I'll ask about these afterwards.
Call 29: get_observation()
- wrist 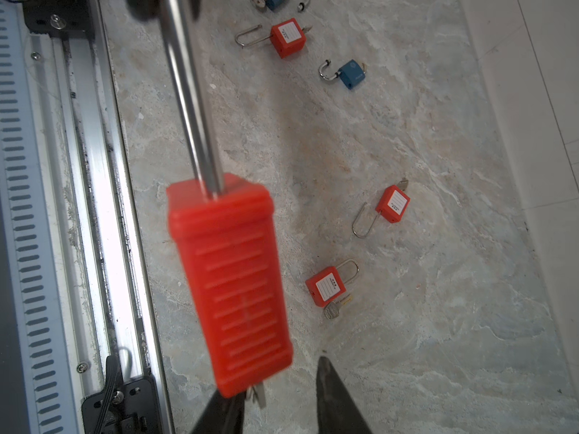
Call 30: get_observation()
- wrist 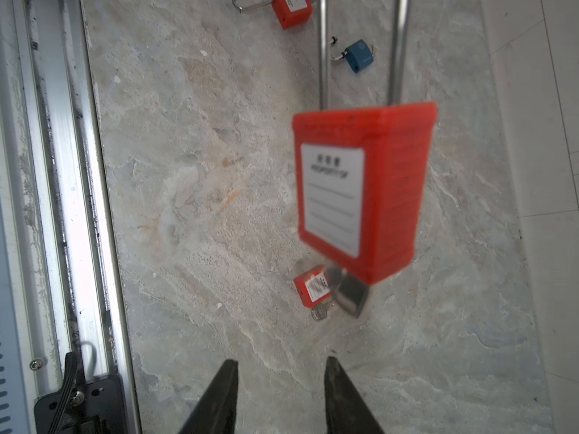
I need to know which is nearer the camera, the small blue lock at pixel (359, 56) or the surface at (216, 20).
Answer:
the surface at (216, 20)
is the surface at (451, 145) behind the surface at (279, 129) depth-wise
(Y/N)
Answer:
Y
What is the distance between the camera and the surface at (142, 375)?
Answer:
around 0.253m
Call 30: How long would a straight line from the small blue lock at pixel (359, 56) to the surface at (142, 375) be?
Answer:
around 0.507m
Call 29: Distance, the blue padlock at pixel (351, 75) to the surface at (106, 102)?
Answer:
around 0.378m
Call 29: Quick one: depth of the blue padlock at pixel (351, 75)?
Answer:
around 0.442m
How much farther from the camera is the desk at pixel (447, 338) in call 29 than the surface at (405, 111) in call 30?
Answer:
0.356m
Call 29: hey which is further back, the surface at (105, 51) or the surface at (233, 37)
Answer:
the surface at (233, 37)
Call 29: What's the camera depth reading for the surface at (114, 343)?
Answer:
around 0.267m
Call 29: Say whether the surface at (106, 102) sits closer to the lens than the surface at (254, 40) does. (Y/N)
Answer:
Y
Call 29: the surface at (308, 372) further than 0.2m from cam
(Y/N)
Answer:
Y
